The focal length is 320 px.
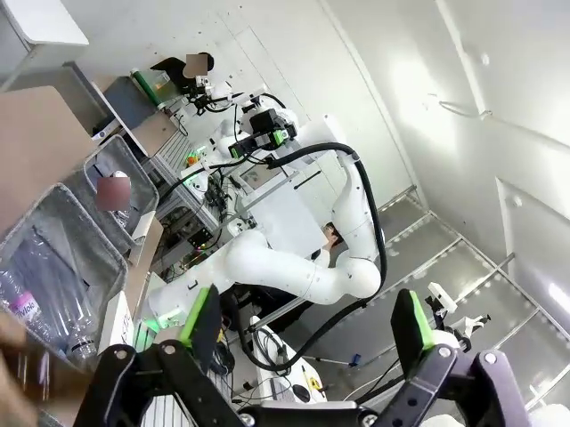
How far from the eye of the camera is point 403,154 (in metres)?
3.297

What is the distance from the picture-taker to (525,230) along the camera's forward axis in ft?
6.739

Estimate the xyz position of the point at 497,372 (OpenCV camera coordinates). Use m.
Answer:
(0.068, 0.049, 0.079)

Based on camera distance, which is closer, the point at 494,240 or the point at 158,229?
the point at 158,229

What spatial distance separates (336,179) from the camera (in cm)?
333.3

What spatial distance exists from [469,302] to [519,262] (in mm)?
584

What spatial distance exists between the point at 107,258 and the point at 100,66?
288.4 cm

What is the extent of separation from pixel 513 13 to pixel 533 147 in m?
0.827

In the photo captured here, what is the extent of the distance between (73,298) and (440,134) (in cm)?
274.3

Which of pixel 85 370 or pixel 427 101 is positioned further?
pixel 427 101

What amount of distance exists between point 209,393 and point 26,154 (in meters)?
0.729

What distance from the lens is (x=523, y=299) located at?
7.496 feet

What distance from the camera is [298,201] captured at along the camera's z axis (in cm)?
200.7

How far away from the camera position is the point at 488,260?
2694 mm

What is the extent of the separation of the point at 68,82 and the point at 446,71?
3.206 metres

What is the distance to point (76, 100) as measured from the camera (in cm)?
235.9

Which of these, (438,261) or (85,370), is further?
(438,261)

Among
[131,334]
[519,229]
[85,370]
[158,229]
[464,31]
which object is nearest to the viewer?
[85,370]

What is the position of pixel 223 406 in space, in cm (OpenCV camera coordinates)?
(-1.7, 5.1, 7.5)

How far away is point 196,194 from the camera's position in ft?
6.033

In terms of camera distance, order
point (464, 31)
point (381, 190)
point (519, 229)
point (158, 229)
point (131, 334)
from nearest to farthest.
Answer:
point (131, 334)
point (158, 229)
point (464, 31)
point (519, 229)
point (381, 190)

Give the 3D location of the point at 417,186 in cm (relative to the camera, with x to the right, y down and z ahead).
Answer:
(149.7, -36.1, 343.8)

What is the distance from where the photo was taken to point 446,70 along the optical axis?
190.2 centimetres
